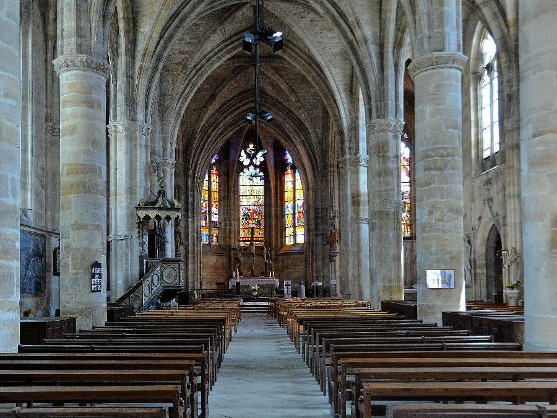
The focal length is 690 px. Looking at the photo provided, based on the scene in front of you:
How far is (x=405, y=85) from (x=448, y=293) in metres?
25.6

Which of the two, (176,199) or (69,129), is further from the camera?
(176,199)

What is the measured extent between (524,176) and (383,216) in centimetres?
1553

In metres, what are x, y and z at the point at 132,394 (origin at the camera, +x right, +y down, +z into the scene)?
(-1.03, 1.31, 4.83)

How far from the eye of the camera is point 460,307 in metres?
15.8

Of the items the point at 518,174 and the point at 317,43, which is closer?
the point at 518,174

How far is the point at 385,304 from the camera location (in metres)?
21.9

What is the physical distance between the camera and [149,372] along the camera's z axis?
5.89 meters

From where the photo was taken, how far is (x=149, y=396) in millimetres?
4879

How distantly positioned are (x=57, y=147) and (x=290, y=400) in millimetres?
15528

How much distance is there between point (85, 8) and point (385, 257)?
13409 mm

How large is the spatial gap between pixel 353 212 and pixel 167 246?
8488mm

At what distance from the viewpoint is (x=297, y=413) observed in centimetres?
838

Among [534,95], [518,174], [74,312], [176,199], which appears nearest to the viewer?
[534,95]

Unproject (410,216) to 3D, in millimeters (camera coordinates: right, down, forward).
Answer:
(8397, 473, 44146)

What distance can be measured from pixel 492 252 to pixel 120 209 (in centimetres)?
1430

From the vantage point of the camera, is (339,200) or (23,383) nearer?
(23,383)

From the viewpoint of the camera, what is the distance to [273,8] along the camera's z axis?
98.2 feet

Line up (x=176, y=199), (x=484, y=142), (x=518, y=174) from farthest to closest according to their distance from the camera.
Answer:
(x=176, y=199), (x=484, y=142), (x=518, y=174)

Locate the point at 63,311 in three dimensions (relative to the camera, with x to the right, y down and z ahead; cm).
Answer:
(-480, 229, 1515)

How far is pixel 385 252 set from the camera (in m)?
24.4

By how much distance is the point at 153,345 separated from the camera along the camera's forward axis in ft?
30.5

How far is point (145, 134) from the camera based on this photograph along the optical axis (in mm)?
26788
